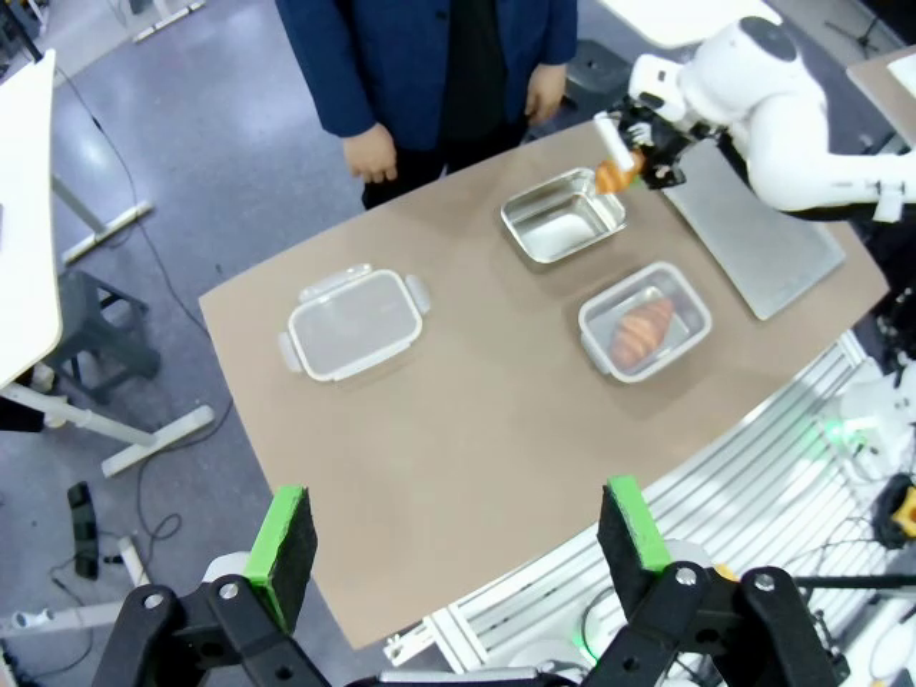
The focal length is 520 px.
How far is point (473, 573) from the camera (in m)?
0.658
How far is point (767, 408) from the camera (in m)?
0.872
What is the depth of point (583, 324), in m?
0.711
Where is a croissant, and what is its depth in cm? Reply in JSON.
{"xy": [640, 329], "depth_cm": 72.6}
